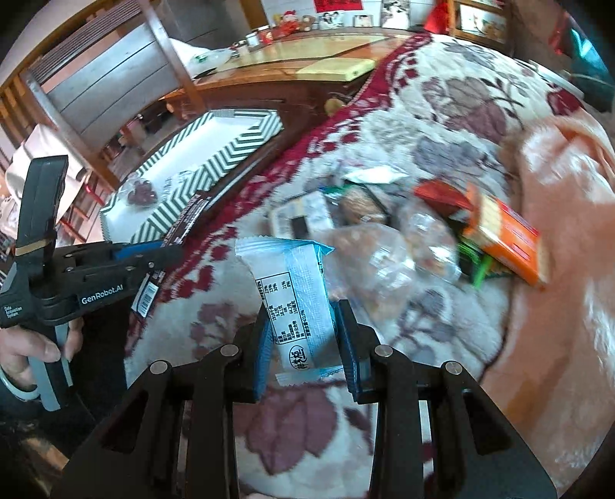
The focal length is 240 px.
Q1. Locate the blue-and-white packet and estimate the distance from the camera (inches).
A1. (x=294, y=303), 4 inches

